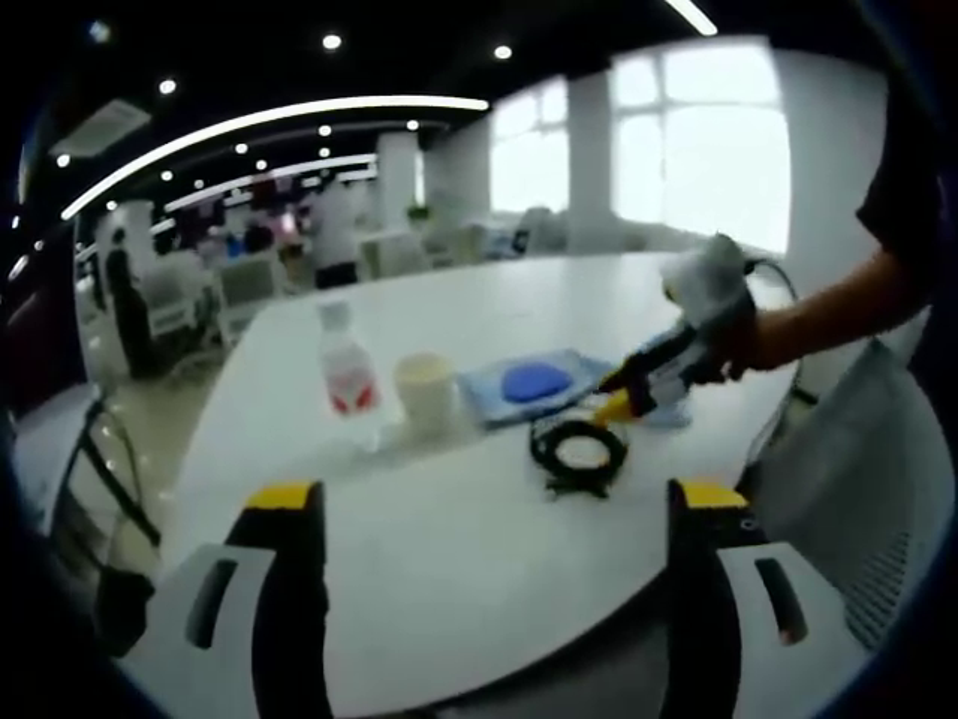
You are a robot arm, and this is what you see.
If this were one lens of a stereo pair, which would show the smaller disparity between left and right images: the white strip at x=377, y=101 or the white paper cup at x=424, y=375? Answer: the white strip
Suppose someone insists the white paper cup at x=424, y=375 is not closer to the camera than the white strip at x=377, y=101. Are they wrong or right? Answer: wrong
